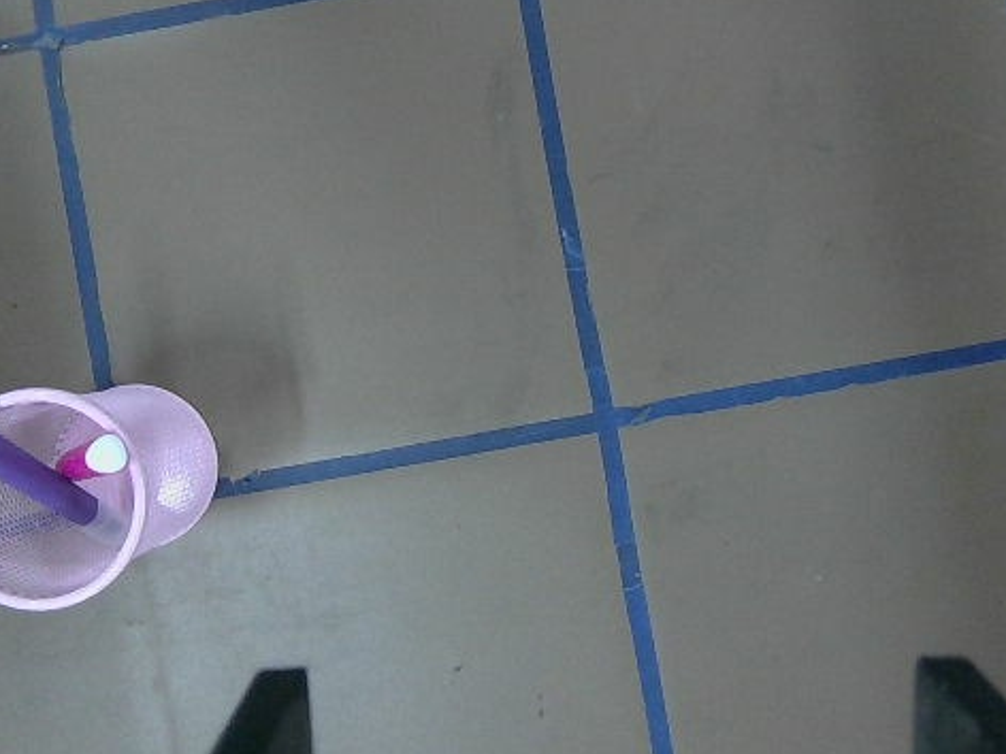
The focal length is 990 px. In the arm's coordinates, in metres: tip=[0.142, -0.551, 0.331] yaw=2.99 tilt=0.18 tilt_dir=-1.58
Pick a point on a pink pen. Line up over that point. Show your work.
Pink pen: pixel (105, 456)
Where the gripper would land: (578, 486)
Error right in the picture: about -0.186 m
Error up in the picture: about 0.025 m
Picture right, in the arm's axes = (cos(yaw), sin(yaw)) = (cos(2.99), sin(2.99)) = (-0.989, 0.151)
Picture up, in the arm's axes = (-sin(yaw), cos(yaw)) = (-0.151, -0.989)
Move = error right * picture right + error up * picture up = -0.186 * (-0.989, 0.151) + 0.025 * (-0.151, -0.989) = (0.180, -0.053) m
New position = tip + move = (0.142, -0.551) + (0.180, -0.053) = (0.322, -0.604) m
Distance to move = sqrt(0.180^2 + (-0.053)^2) = 0.188 m
Lined up before the move (within 0.02 m)? 0.188 >= 0.02, so no
